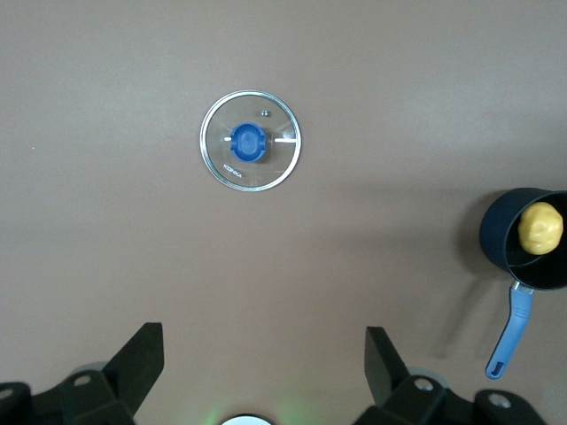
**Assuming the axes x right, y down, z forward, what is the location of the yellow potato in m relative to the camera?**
(0.423, 0.019, 0.565)

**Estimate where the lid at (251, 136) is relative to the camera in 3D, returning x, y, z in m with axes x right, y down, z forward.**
(-0.055, -0.125, 0.538)

